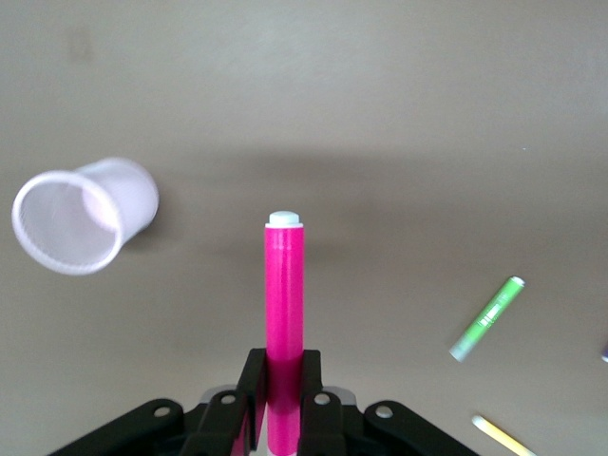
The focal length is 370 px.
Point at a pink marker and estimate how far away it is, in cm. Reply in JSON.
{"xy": [283, 230], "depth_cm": 14.0}
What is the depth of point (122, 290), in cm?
44.3
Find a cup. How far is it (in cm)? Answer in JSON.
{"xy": [74, 218], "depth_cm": 38.0}
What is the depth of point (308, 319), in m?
0.464
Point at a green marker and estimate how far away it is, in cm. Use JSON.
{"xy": [514, 285], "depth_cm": 44.5}
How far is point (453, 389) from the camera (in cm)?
51.0
